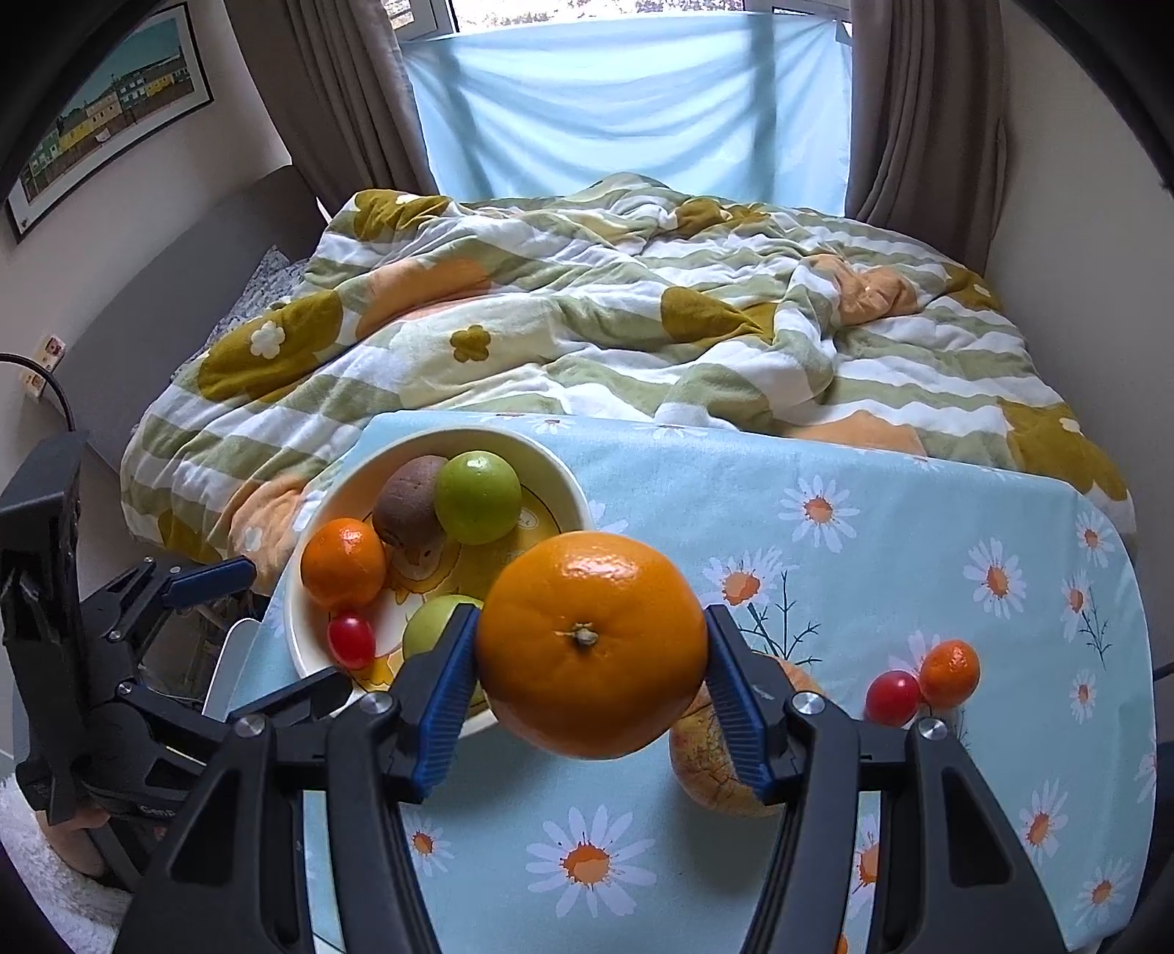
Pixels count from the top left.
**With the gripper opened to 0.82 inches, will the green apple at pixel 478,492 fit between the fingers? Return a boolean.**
False

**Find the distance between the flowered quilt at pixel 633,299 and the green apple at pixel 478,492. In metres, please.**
Around 0.513 metres

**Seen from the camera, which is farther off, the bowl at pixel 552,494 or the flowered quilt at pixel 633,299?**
The flowered quilt

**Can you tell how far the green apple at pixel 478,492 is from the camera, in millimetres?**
Around 238 millimetres

